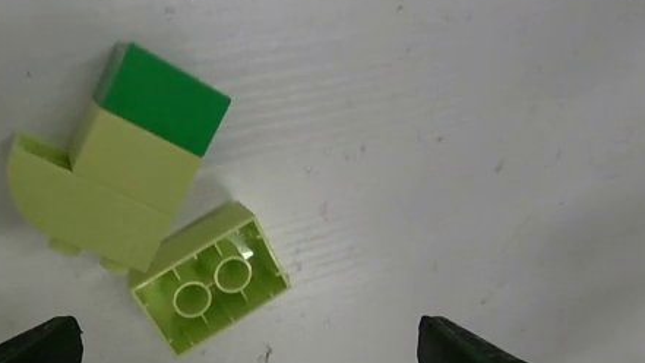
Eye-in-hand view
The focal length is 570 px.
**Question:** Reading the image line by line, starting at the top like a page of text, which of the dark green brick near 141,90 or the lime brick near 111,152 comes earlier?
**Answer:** the dark green brick

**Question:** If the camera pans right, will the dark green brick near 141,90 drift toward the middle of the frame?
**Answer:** no

